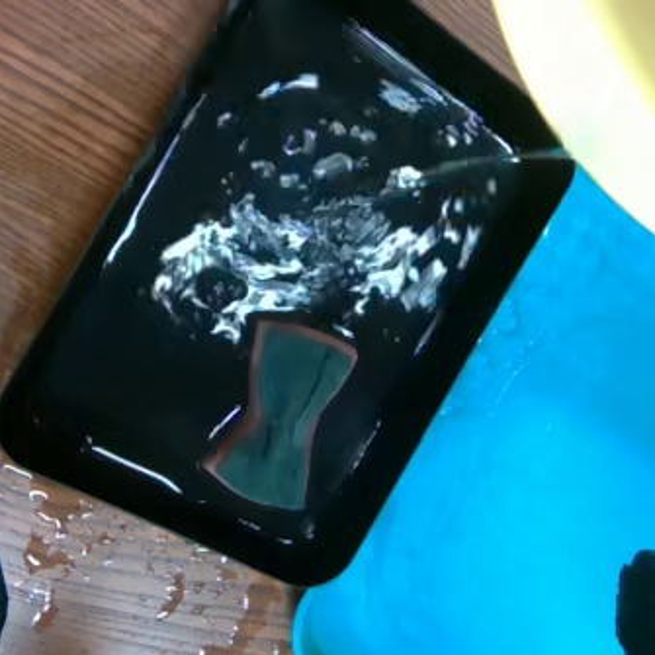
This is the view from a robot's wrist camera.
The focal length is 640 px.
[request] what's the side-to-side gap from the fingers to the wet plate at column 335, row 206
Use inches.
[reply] right by 0.5
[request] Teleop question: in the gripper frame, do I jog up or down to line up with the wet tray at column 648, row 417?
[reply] down
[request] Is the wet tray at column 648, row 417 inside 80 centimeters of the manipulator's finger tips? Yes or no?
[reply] yes
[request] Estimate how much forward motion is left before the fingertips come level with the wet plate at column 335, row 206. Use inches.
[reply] 10.2
